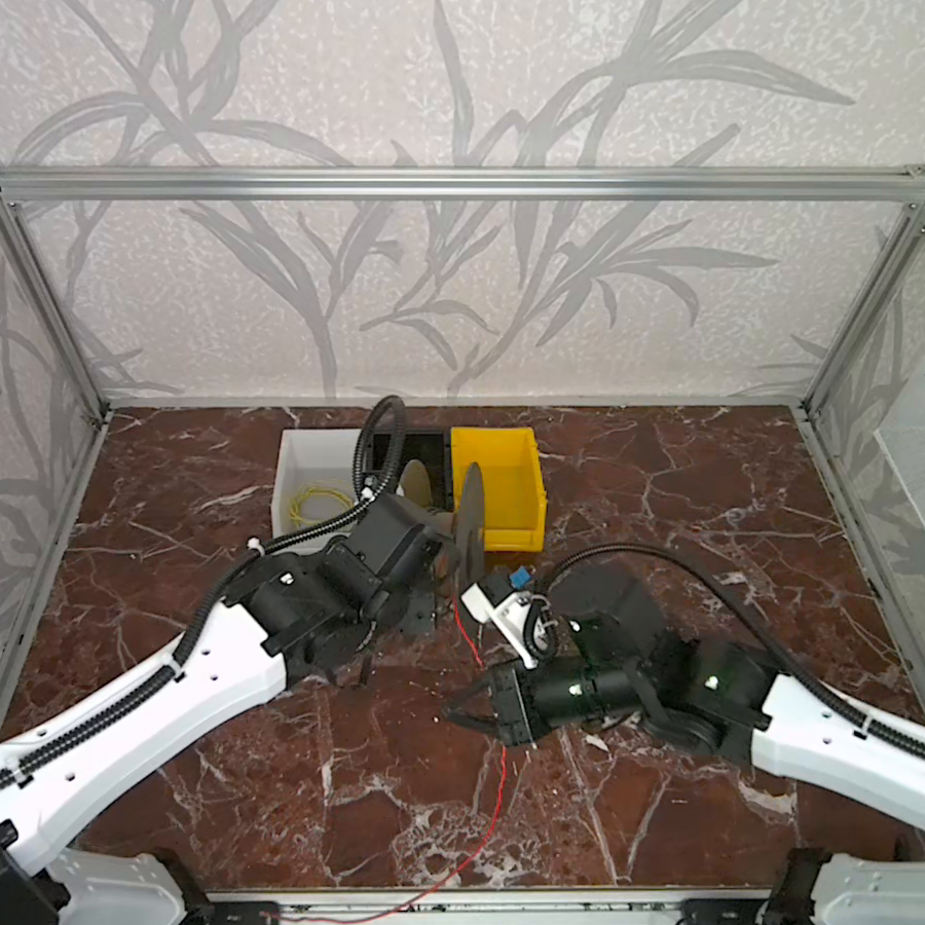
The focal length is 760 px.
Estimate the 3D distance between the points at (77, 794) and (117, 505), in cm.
74.8
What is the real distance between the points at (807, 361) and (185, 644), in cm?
111.6
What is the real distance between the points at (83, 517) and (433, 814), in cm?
65.0
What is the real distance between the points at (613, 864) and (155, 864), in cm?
46.5
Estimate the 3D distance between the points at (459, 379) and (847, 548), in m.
0.62
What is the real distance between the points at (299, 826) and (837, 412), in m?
1.04
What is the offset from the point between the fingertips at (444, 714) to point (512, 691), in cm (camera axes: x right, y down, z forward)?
5.3, -4.5, -8.0
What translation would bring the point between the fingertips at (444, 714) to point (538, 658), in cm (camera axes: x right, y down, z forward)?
7.8, -6.6, -5.6
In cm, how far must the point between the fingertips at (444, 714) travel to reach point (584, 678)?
14.5
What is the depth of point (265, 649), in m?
0.49
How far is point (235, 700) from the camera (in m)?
0.49
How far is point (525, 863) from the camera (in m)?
0.80
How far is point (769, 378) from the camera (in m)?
1.26
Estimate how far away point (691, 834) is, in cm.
82.3
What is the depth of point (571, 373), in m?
1.25
